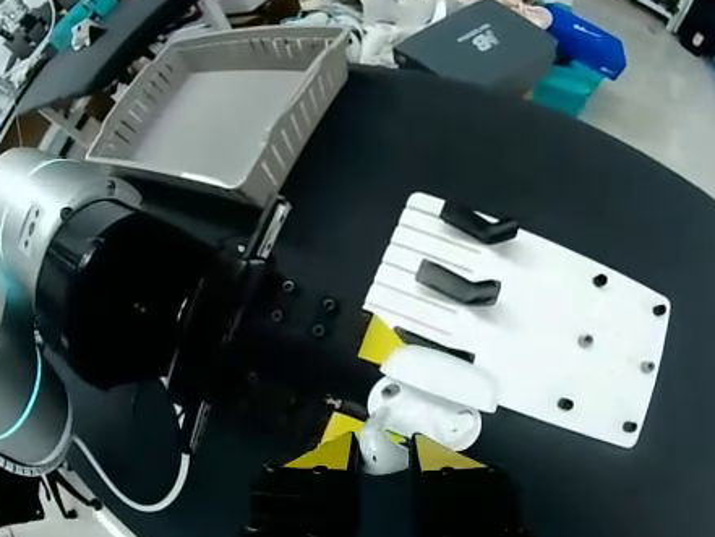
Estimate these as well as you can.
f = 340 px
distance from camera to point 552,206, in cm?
30.4 cm

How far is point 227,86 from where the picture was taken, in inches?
17.8 in

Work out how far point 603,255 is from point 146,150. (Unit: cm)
63.2 cm

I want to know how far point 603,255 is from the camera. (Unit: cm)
27.9 cm

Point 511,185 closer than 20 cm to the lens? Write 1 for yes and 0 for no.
0

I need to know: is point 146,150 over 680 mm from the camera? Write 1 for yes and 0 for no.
0

